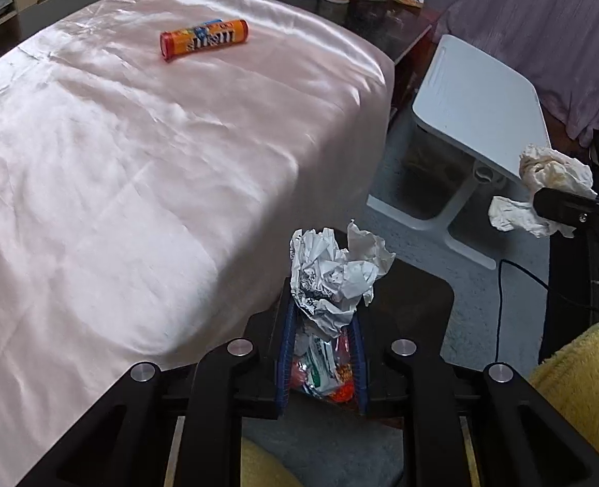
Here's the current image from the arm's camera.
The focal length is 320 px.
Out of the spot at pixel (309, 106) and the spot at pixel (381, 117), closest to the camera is the spot at pixel (309, 106).
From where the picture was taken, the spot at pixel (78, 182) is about 190 millimeters away.
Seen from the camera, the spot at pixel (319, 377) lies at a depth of 480 millimeters.
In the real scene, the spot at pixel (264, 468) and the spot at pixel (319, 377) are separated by 181 millimeters, point to point.
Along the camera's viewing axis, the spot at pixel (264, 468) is 336 millimeters out.
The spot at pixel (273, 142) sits 231 millimeters from the camera.
